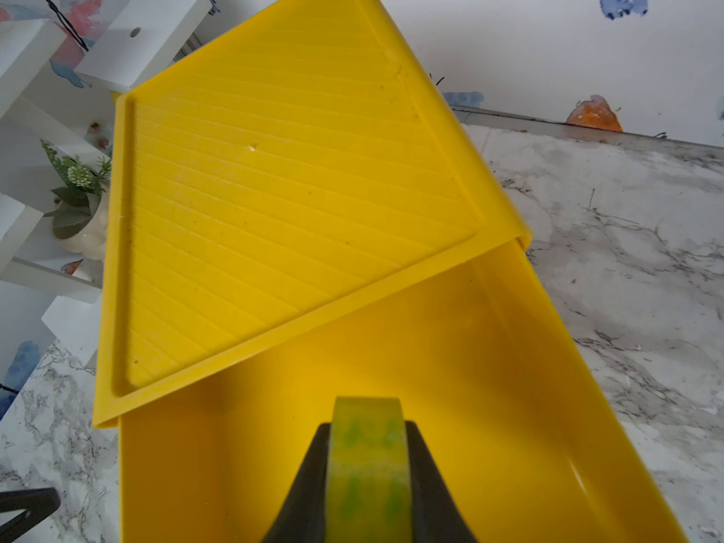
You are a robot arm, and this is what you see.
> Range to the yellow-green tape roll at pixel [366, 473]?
About 2.7 inches.
